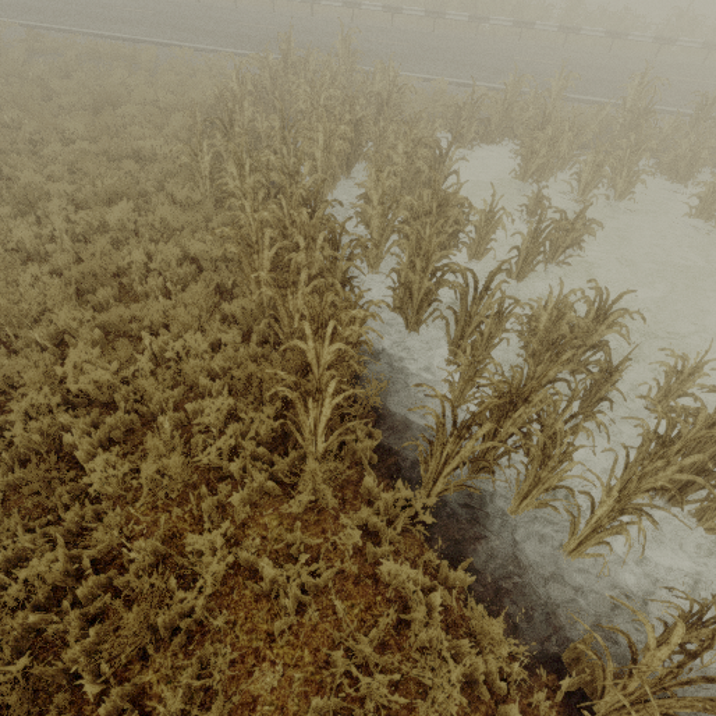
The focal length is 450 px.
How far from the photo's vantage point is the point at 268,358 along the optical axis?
630cm

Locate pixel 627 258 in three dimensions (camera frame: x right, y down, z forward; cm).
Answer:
(602, -224, 982)

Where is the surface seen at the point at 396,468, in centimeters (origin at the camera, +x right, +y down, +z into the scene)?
(46, 132, 542)

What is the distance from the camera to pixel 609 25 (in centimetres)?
2026

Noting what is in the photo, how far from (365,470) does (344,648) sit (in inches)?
70.2

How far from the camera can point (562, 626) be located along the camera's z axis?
4.46m

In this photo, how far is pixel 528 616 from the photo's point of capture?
449 centimetres

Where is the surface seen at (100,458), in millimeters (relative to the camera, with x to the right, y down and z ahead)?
(-2773, 1079, 4889)

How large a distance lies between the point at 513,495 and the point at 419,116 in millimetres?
8931

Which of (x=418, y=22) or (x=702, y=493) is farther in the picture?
(x=418, y=22)

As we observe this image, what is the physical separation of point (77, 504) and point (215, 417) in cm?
159

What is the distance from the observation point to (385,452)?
5564 millimetres

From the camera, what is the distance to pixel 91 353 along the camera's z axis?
5.96 metres

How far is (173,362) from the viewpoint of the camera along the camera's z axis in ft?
19.6

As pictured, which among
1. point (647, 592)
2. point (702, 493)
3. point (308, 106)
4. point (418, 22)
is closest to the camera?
point (647, 592)

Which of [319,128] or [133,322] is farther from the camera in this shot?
[319,128]

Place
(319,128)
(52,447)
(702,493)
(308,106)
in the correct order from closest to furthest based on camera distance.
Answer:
1. (52,447)
2. (702,493)
3. (319,128)
4. (308,106)

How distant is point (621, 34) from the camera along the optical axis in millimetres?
18817

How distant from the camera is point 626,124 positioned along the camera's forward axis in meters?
12.2

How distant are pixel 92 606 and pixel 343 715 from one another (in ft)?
7.76

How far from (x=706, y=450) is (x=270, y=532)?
479cm

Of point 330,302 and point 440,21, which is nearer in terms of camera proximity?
point 330,302

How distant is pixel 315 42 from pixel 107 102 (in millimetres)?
9314
